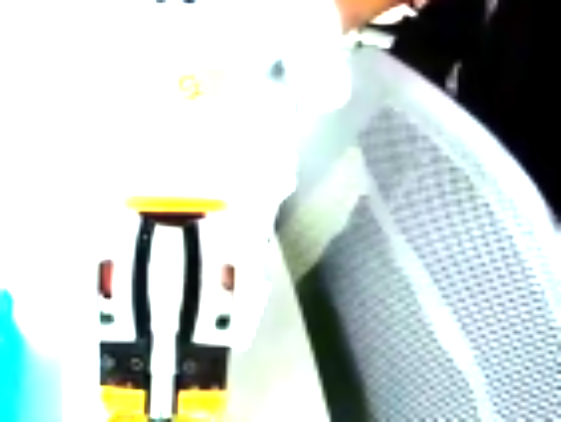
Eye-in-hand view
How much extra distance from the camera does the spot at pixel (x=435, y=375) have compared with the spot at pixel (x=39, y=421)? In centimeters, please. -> 5.1 centimetres.
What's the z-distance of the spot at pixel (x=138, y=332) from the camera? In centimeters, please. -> 14.8 centimetres.
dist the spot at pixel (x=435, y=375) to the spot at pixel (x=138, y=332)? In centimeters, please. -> 19.2 centimetres.
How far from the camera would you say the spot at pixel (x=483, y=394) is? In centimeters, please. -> 20.8 centimetres.
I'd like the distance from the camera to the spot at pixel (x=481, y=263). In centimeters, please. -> 23.7 centimetres.
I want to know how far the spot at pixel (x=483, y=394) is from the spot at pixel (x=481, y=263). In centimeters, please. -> 7.9 centimetres.
